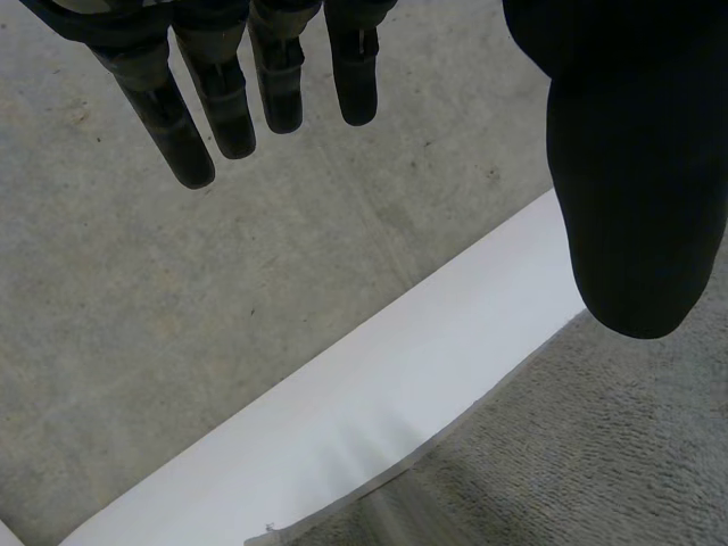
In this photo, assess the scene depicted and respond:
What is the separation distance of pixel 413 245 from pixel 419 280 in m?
0.053

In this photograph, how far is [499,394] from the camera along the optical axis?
30.9cm

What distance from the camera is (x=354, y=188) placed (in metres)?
0.632

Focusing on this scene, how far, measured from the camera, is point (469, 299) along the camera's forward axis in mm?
490

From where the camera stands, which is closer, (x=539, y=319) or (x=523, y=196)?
(x=539, y=319)

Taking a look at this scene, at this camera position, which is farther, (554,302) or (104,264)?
(104,264)

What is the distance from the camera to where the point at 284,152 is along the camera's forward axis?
1.963ft

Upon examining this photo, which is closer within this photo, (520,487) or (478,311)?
(520,487)

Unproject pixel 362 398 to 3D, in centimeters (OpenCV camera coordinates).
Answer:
(-0.3, 11.4, 41.8)

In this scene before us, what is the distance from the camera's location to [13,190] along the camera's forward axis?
501mm

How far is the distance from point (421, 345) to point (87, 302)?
39.8 cm

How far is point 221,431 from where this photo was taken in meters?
0.557

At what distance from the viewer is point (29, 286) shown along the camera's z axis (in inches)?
20.07

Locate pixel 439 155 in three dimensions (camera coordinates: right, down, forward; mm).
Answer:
(112, -183, 673)

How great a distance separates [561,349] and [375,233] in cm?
37.0

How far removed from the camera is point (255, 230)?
1.936 feet

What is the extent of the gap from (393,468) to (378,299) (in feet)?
1.197
